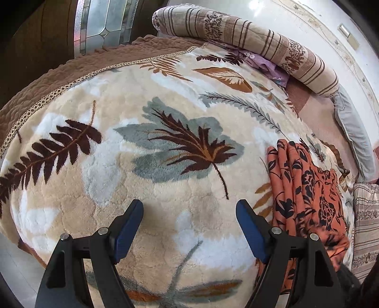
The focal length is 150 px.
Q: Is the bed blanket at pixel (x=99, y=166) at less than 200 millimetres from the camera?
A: yes
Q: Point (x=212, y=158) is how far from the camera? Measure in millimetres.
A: It's roughly 176 millimetres from the lens.
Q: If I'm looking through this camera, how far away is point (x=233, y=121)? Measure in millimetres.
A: About 237 millimetres.
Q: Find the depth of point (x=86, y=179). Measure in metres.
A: It's 0.109 metres away.
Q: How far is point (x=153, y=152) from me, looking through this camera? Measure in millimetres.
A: That's 148 millimetres.
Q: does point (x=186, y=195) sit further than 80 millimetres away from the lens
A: yes
